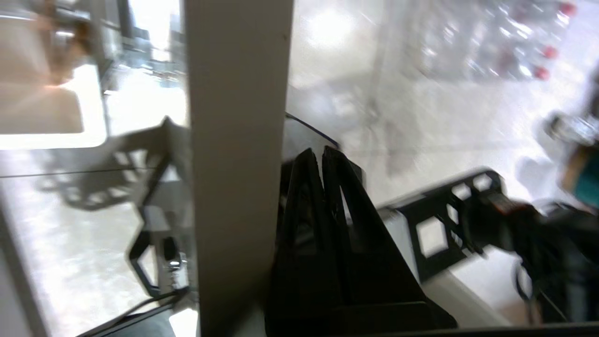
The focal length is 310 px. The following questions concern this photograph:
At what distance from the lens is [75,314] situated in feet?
2.92

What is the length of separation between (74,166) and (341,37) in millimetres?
788

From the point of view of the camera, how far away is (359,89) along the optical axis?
3.202 feet

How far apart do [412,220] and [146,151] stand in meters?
0.67

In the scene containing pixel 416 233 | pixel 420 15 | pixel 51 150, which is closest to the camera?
pixel 416 233

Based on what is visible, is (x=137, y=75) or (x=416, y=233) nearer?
(x=416, y=233)

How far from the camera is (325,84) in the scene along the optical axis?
93.3 centimetres

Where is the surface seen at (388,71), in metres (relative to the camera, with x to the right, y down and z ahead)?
(0.294, -0.327, 0.978)

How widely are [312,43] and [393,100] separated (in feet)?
1.17

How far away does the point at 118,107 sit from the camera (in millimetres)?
726

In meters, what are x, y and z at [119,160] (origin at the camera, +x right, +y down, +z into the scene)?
(-0.454, -0.031, 0.768)

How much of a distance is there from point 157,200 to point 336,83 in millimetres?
623

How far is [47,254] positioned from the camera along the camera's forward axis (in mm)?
782

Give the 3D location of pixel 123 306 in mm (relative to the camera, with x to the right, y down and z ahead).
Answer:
(-543, 418, 940)

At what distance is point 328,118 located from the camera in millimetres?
990

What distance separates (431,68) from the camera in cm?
102.0

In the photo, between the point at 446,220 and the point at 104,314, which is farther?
the point at 104,314

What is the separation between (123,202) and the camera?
80.6cm

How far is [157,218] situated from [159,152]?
0.803 ft

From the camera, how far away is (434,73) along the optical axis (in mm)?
1032

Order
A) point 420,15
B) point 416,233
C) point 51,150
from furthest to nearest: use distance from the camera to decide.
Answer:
point 420,15, point 51,150, point 416,233

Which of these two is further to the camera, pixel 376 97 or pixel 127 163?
pixel 376 97

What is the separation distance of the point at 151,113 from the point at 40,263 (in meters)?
0.49
